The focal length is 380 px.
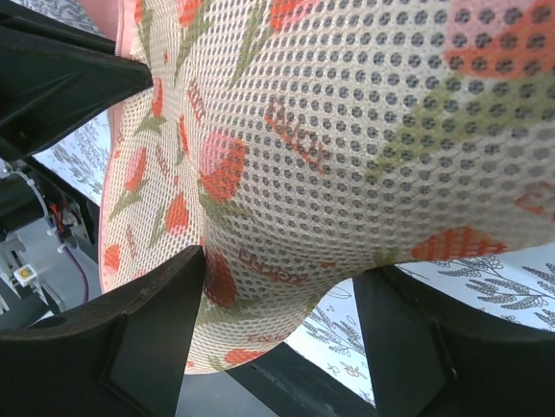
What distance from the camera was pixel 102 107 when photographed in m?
0.20

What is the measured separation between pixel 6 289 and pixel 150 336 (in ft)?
4.80

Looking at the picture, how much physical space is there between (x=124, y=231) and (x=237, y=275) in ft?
0.39

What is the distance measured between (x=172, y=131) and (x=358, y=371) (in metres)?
0.19

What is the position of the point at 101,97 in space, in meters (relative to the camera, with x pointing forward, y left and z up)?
(0.198, 0.093, 0.058)

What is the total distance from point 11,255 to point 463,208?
1059 millimetres

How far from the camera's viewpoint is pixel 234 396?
40.8 cm

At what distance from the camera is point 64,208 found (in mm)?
448

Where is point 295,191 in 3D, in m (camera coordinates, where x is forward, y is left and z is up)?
(0.087, -0.004, 0.004)

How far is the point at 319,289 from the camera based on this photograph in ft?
0.39

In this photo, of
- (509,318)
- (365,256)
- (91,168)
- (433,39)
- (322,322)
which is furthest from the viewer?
(91,168)

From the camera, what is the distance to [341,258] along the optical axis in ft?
0.33

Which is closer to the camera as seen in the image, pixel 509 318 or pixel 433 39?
pixel 433 39

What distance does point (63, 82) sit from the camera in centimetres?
18.2

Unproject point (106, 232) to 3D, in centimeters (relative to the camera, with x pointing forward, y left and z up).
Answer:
(23.0, 10.4, -1.4)

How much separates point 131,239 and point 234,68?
0.450ft

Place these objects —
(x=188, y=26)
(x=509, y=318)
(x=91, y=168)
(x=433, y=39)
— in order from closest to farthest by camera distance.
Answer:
(x=433, y=39), (x=188, y=26), (x=509, y=318), (x=91, y=168)

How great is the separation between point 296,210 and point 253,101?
0.092ft

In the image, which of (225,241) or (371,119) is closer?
(371,119)

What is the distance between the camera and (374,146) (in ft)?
0.24

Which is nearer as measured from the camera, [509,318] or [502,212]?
[502,212]

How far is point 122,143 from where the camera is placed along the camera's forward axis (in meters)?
0.22

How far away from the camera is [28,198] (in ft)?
1.44
